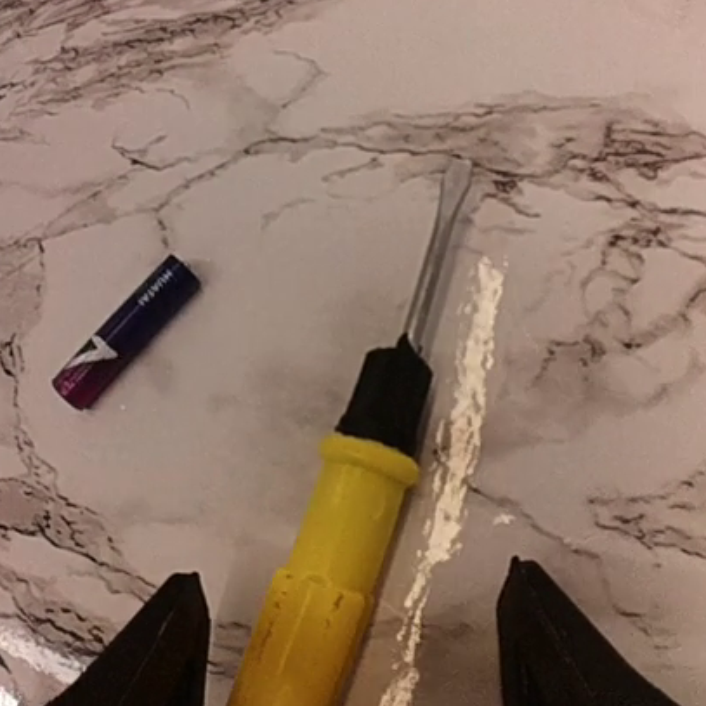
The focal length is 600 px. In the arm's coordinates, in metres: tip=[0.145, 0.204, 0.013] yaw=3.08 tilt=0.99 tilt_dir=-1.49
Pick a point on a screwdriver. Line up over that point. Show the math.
Screwdriver: pixel (307, 637)
Where the gripper would land: (355, 595)
Error right in the picture: about -0.007 m
Error up in the picture: about -0.007 m
Picture right, in the arm's axes = (cos(yaw), sin(yaw)) = (cos(3.08), sin(3.08)) = (-0.998, 0.062)
Picture up, in the arm's axes = (-sin(yaw), cos(yaw)) = (-0.062, -0.998)
Move = error right * picture right + error up * picture up = -0.007 * (-0.998, 0.062) + (-0.007) * (-0.062, -0.998) = (0.007, 0.007) m
Target = tip + move = (0.145, 0.204) + (0.007, 0.007) = (0.152, 0.211) m
Length of the move = sqrt(0.007^2 + 0.007^2) = 0.010 m
Lined up already (within 0.02 m)? 0.010 < 0.02, so yes
